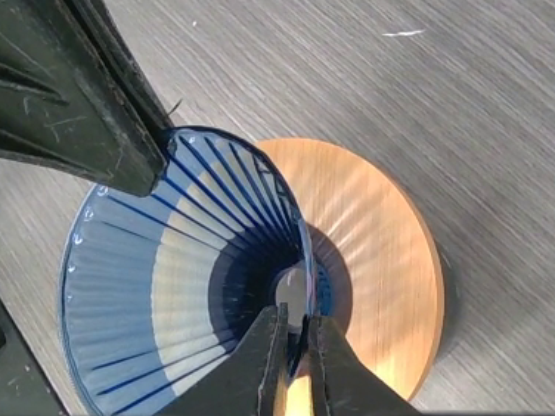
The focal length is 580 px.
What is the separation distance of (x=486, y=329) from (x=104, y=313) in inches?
8.29

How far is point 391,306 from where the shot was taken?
191 mm

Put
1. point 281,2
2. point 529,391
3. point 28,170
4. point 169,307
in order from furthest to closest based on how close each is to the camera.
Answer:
point 28,170 → point 281,2 → point 529,391 → point 169,307

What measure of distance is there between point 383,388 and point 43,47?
0.391 ft

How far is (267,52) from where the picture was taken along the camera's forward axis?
0.40 m

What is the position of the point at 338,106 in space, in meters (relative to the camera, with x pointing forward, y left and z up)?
(0.366, -0.039, 0.062)

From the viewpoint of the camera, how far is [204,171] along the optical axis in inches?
6.92

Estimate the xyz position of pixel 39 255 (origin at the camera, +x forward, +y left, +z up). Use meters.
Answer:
(0.484, 0.196, -0.040)

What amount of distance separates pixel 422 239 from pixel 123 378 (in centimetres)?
10.7

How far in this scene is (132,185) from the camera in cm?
17.4

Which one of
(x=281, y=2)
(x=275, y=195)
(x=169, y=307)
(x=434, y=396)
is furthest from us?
(x=281, y=2)

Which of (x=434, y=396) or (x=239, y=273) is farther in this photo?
(x=434, y=396)

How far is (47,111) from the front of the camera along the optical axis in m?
0.16

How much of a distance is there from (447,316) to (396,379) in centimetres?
14.2

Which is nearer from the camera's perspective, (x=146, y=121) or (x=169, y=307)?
(x=146, y=121)

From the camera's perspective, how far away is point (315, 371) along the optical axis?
0.11 metres

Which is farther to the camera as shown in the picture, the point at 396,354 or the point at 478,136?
the point at 478,136

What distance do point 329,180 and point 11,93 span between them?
0.339 feet

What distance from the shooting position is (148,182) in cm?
17.3

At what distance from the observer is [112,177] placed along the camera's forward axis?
0.568 feet

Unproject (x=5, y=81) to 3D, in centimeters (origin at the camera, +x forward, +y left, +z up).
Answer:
(15.6, 7.0, 3.2)

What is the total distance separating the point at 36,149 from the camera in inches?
6.66

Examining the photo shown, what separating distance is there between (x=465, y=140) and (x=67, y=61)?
0.23 meters
